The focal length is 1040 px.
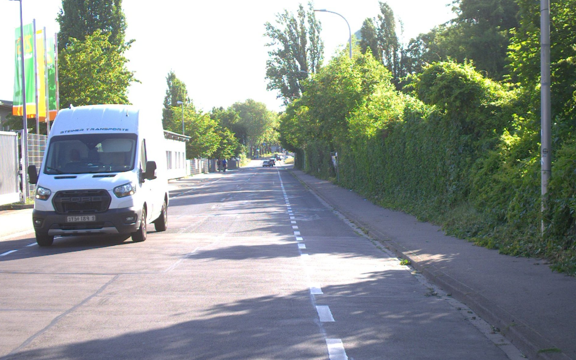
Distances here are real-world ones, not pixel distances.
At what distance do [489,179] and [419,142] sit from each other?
7813 mm

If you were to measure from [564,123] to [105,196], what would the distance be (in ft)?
27.4

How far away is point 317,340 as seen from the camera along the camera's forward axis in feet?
30.0

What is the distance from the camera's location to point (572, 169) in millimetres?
15054

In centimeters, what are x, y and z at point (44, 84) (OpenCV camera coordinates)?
(-950, -371, 4042)

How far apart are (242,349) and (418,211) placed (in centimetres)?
1955

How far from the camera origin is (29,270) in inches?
611

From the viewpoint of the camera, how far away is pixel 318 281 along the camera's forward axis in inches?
523

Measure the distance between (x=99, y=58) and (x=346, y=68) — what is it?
1370cm

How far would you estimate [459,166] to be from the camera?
75.0 ft

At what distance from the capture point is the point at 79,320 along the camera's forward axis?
10.4 metres

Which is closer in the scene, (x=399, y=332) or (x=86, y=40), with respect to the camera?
(x=399, y=332)

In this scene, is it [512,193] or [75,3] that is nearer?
[512,193]

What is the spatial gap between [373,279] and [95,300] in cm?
378

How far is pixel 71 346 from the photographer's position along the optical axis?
8910 mm

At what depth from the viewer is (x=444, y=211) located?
24054 millimetres

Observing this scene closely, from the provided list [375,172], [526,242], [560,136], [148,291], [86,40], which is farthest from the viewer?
[86,40]

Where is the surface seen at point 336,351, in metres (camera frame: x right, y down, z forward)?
(0.39, 1.40, 8.50)

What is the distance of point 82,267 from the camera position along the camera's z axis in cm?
1548

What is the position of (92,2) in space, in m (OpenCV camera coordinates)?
(-10.44, -9.39, 55.43)

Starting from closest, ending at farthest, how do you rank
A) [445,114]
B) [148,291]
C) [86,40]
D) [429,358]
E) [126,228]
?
[429,358]
[148,291]
[126,228]
[445,114]
[86,40]

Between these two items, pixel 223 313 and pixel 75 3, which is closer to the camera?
pixel 223 313

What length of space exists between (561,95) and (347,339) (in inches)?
363
